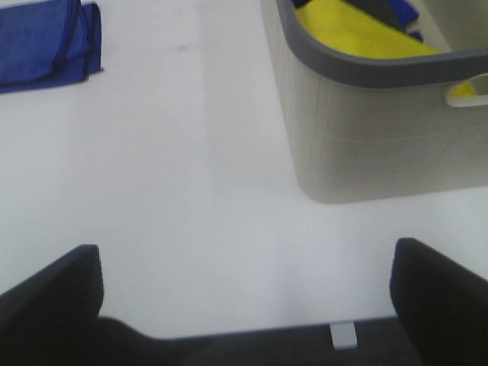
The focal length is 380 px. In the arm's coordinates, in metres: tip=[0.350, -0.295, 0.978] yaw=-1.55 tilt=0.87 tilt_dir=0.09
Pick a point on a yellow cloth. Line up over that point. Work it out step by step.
Yellow cloth: pixel (336, 23)
Where the gripper would land: (260, 340)
Gap right in the picture ≈ 0.091 m
Gap up in the picture ≈ 0.309 m
Picture right, in the arm's axes = (cos(yaw), sin(yaw)) = (cos(-1.55), sin(-1.55)) = (0.021, -1.000)
Picture up, in the arm's axes = (-sin(yaw), cos(yaw)) = (1.000, 0.021)
Move = gap right · picture right + gap up · picture up = 0.091 · (0.021, -1.000) + 0.309 · (1.000, 0.021) = (0.311, -0.085) m
Goal = tip + move = (0.350, -0.295) + (0.311, -0.085) = (0.661, -0.380) m
Length of the move = √(0.311² + (-0.085)²) = 0.322 m
Lined up before moving (within 0.02 m)? 0.322 ≥ 0.02, so no
